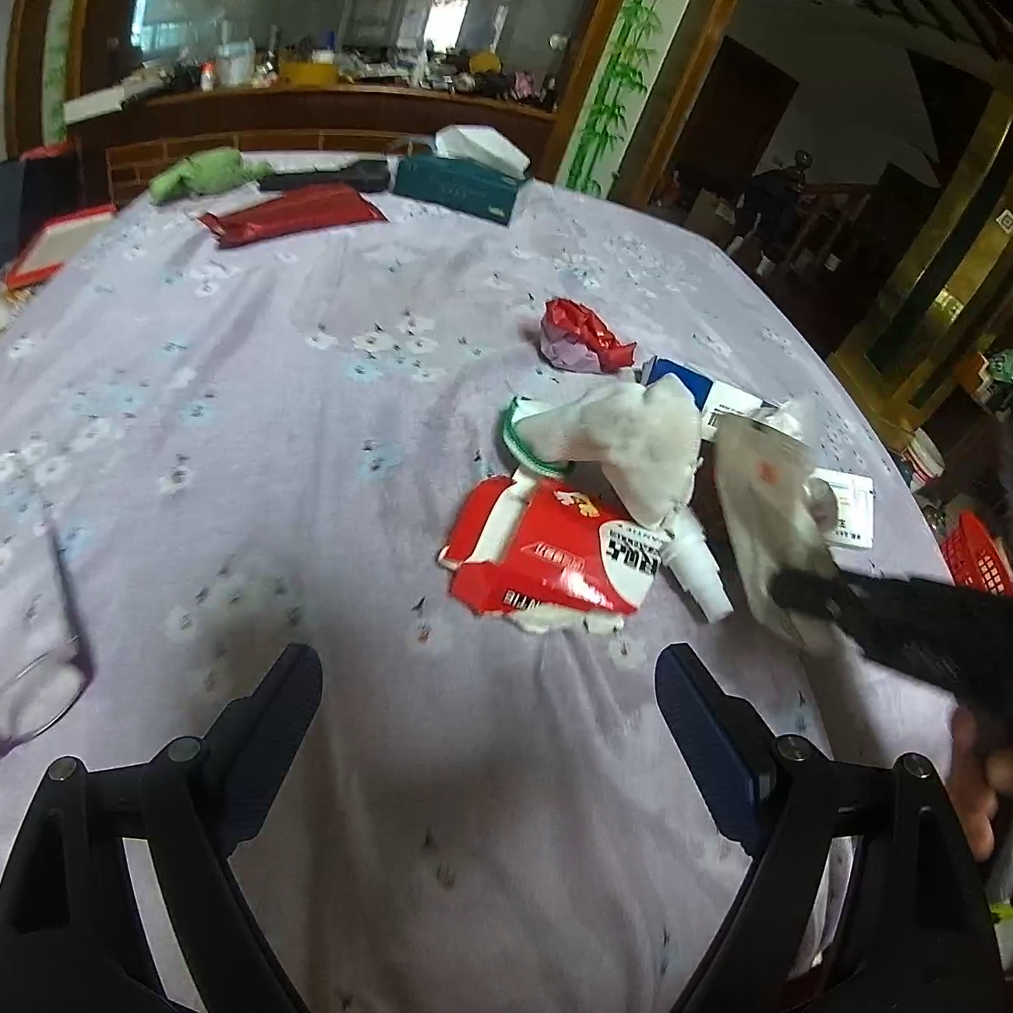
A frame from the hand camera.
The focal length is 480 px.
**Question:** the red wipe pack at (x=555, y=562) how wide
(in meters) Format: JSON
**Answer:** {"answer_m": 0.087}

**Question:** What's farther from the viewpoint: the crumpled white bag at (x=626, y=445) or the red wrapper at (x=579, y=336)? Format: JSON
**Answer:** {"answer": "red wrapper"}

**Question:** Pick the farther one: the red pouch at (x=291, y=215) or the lilac flowered cloth at (x=181, y=406). Format: JSON
**Answer:** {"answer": "red pouch"}

**Question:** Distance from camera: which is greater, the green cloth at (x=197, y=172) or the red wipe pack at (x=555, y=562)? Format: JSON
**Answer:** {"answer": "green cloth"}

**Question:** In this picture, how far from the camera is the teal tissue box at (x=454, y=184) (meters)? Format: JSON
**Answer:** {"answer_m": 0.431}

